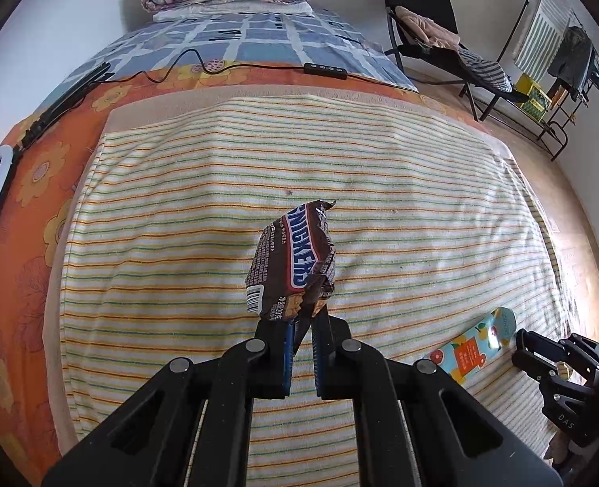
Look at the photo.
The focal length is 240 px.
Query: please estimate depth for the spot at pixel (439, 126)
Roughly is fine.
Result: 26 centimetres
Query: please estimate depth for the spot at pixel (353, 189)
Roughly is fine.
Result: 18 centimetres
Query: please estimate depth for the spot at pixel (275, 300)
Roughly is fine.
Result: 8 centimetres
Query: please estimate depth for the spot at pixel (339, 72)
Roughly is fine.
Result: 31 centimetres
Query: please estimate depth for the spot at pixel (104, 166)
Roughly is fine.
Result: 16 centimetres
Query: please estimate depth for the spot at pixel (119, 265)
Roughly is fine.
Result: 13 centimetres
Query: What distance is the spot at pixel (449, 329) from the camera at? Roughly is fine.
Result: 15 centimetres
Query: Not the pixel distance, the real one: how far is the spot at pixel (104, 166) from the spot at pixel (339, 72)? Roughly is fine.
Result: 34 centimetres
